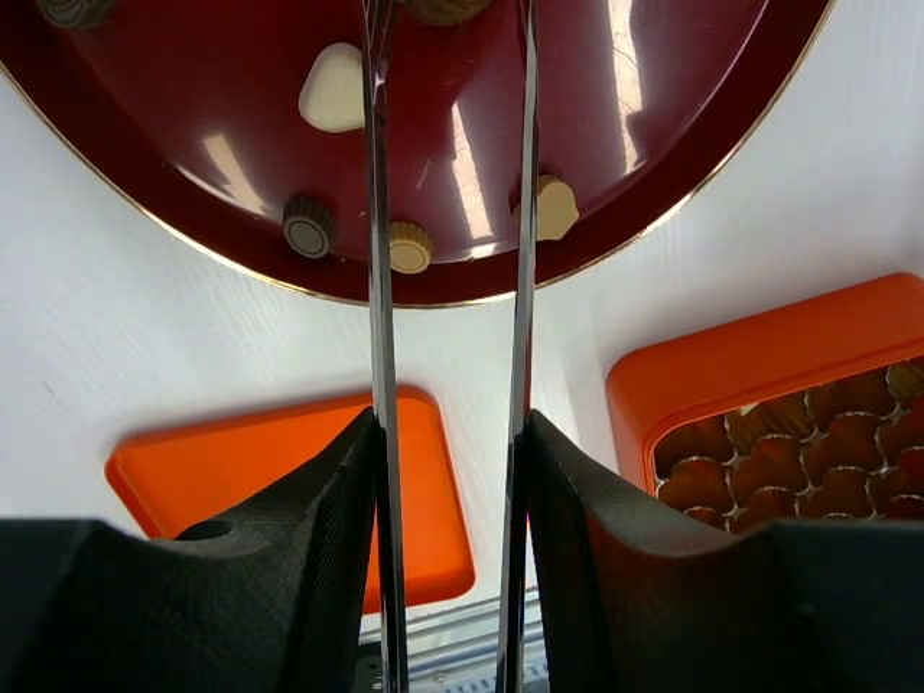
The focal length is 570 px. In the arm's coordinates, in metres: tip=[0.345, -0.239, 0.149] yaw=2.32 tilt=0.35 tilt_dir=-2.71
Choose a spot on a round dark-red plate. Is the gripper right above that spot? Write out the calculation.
Round dark-red plate: pixel (175, 94)
Where the gripper would land: (422, 256)
Gap right in the picture ≈ -0.092 m
Gap up in the picture ≈ 0.065 m
Picture right, in the arm's axes = (cos(yaw), sin(yaw)) = (cos(2.32), sin(2.32)) = (-0.681, 0.732)
Picture up, in the arm's axes = (-sin(yaw), cos(yaw)) = (-0.732, -0.681)
Move = gap right · picture right + gap up · picture up = -0.092 · (-0.681, 0.732) + 0.065 · (-0.732, -0.681) = (0.015, -0.112) m
Target = tip + move = (0.345, -0.239) + (0.015, -0.112) = (0.360, -0.351) m
Length of the move = √(0.015² + (-0.112)²) = 0.113 m
Lined up (within 0.02 m)? 0.113 ≥ 0.02, so no
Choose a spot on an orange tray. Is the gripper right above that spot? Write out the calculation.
Orange tray: pixel (175, 477)
Where the gripper would land: (422, 256)
Gap right in the picture ≈ -0.144 m
Gap up in the picture ≈ -0.138 m
Picture right, in the arm's axes = (cos(yaw), sin(yaw)) = (cos(2.32), sin(2.32)) = (-0.681, 0.732)
Picture up, in the arm's axes = (-sin(yaw), cos(yaw)) = (-0.732, -0.681)
Move = gap right · picture right + gap up · picture up = -0.144 · (-0.681, 0.732) + (-0.138) · (-0.732, -0.681) = (0.199, -0.011) m
Target = tip + move = (0.345, -0.239) + (0.199, -0.011) = (0.544, -0.250) m
Length of the move = √(0.199² + (-0.011)²) = 0.199 m
Lined up (within 0.02 m)? 0.199 ≥ 0.02, so no
